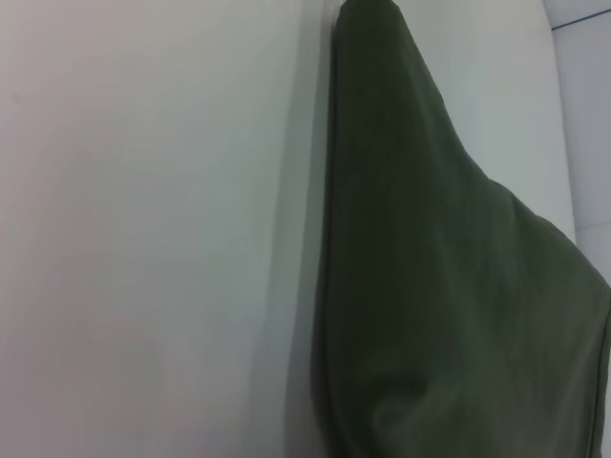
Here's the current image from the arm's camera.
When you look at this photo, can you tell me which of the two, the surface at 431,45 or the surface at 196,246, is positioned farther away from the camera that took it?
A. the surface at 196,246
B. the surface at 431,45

B

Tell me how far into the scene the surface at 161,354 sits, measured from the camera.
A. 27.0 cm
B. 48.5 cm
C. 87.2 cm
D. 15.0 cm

D

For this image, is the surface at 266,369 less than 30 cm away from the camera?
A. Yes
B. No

A

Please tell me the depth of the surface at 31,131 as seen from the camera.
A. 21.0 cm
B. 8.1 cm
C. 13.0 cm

C

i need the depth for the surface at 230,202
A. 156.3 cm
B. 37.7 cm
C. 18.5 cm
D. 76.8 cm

C

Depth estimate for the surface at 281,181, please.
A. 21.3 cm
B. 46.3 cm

A

